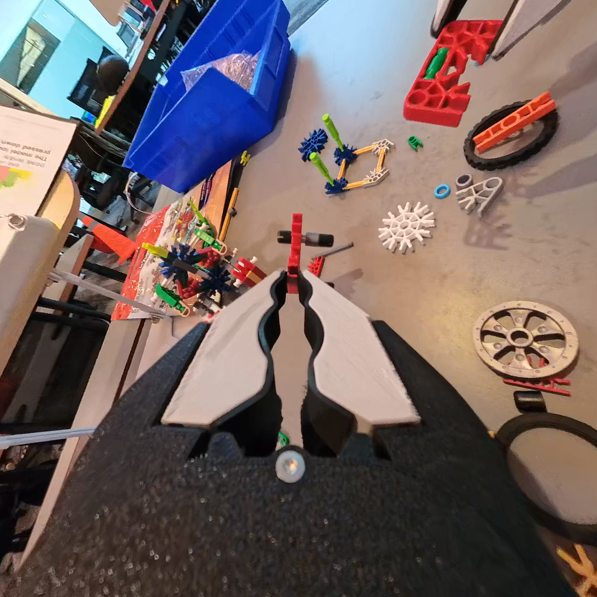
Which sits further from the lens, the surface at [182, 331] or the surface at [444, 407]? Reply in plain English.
Depth comparison of the surface at [444, 407] and the surface at [182, 331]: the farther is the surface at [182, 331].
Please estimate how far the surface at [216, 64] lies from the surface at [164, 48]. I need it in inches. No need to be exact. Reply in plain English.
The surface at [216, 64] and the surface at [164, 48] sit about 87 inches from each other.
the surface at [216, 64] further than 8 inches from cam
yes
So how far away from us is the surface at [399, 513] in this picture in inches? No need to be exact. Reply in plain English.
The surface at [399, 513] has a depth from the camera of 2 inches.
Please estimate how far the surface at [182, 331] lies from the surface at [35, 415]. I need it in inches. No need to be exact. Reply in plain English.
A straight line from the surface at [182, 331] to the surface at [35, 415] would be 48 inches long.
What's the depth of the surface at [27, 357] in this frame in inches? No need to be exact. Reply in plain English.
The depth of the surface at [27, 357] is 40 inches.
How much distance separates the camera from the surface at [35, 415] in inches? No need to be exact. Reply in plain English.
The depth of the surface at [35, 415] is 41 inches.
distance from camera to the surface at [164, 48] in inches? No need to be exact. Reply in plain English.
Looking through the camera, the surface at [164, 48] is about 74 inches away.
